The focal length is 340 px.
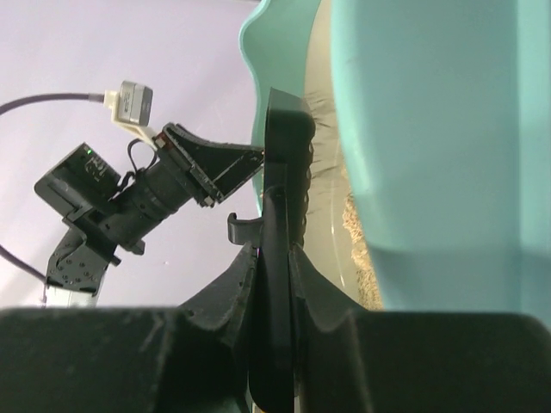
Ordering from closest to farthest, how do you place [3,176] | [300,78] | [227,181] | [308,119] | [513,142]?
[513,142] < [308,119] < [227,181] < [300,78] < [3,176]

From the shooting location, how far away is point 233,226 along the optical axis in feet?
0.571

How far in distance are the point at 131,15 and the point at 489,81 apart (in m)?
0.846

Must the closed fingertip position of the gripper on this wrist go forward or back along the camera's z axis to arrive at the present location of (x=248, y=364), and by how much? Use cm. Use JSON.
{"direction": "back", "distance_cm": 5.8}

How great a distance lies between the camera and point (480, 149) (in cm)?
13.0

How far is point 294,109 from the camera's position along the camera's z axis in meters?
0.178

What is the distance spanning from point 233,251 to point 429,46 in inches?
30.32

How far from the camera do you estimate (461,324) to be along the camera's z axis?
0.033 metres

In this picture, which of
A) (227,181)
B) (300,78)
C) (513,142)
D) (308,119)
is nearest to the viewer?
(513,142)

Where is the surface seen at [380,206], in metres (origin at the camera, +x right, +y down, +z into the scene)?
(0.042, -0.001, 0.134)

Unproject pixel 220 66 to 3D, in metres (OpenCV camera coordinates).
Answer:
(-0.136, -0.344, 0.807)

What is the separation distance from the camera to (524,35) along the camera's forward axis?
12.3 cm

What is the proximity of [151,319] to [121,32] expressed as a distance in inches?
35.30

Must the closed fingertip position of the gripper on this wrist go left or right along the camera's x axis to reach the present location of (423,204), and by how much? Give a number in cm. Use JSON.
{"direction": "right", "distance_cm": 6.0}

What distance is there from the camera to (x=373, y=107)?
0.436 feet

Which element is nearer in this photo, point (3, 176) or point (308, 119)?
point (308, 119)

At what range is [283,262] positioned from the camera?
0.122 meters

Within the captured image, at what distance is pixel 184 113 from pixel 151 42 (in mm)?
173

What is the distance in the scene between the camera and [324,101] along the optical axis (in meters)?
0.434

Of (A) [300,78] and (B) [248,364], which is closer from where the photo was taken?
(B) [248,364]

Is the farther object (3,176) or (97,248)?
(3,176)

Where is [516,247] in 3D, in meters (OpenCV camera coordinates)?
(0.092, 0.015, 0.127)

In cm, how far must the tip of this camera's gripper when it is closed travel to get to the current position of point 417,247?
6.0

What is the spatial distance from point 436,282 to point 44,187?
37.5 centimetres

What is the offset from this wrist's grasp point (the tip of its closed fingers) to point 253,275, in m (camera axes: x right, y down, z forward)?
(-0.006, 0.003, -0.044)

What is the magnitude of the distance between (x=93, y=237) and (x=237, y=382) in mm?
364

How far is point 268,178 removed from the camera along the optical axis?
0.571 feet
